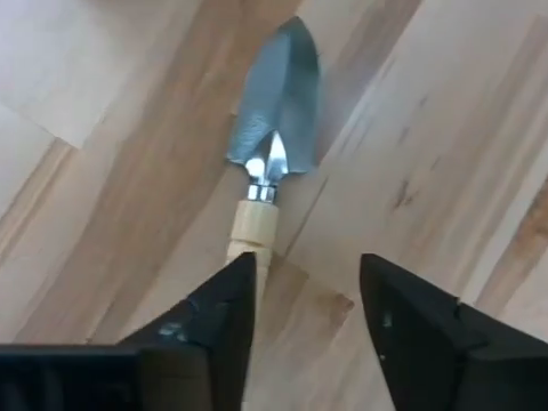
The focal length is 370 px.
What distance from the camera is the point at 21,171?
0.516 ft

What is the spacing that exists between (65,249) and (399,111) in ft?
0.529

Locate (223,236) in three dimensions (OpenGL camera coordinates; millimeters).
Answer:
(-22, -14, -162)

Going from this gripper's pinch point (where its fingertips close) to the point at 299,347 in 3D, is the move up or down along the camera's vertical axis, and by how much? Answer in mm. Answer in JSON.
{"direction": "down", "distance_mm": 42}

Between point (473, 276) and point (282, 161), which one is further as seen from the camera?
point (473, 276)

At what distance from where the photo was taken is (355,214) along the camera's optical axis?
168mm

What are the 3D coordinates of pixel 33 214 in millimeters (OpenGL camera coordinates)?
(-103, -4, -156)

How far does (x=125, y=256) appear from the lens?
15.8cm

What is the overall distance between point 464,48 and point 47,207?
8.07 inches

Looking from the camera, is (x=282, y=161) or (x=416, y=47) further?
(x=416, y=47)

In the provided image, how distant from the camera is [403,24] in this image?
17.6cm

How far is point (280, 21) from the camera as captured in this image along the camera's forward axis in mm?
171

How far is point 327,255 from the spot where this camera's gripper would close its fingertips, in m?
0.058

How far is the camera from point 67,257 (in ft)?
0.513

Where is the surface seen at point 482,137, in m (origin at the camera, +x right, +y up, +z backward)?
(0.099, 0.032, -0.175)

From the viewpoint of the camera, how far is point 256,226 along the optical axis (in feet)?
0.476

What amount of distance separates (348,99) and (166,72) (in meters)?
0.084

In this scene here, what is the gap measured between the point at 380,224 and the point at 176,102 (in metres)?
0.107

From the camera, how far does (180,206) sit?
16.2cm

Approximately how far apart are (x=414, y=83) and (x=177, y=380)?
171mm

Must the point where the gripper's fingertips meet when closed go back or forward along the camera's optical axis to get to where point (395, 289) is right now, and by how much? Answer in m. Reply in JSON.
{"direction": "back", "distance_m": 0.032}

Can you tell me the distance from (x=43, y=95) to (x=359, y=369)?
18.4 centimetres

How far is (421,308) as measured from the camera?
0.069 metres

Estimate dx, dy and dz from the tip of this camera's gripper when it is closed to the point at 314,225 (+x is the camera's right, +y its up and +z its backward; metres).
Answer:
(0.008, 0.011, -0.056)
